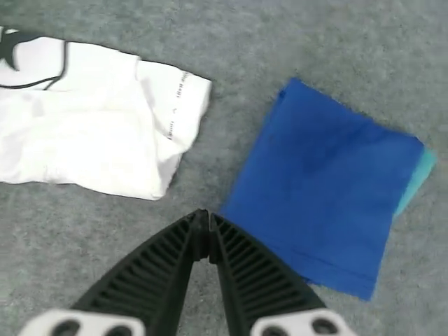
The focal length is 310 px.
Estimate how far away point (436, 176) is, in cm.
35.4
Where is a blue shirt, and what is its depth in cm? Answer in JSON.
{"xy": [325, 202], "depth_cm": 28.0}
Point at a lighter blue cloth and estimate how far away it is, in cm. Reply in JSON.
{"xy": [420, 174], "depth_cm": 30.6}
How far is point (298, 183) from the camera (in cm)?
28.1
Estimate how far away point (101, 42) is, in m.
0.284
